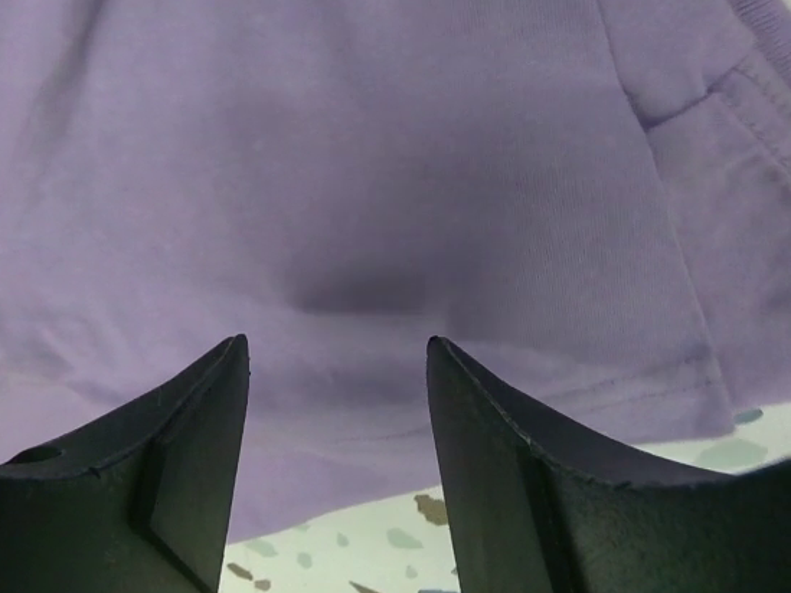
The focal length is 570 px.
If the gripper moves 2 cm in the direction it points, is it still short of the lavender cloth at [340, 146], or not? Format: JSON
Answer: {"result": true}
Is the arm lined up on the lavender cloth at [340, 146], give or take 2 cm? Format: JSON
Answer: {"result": false}
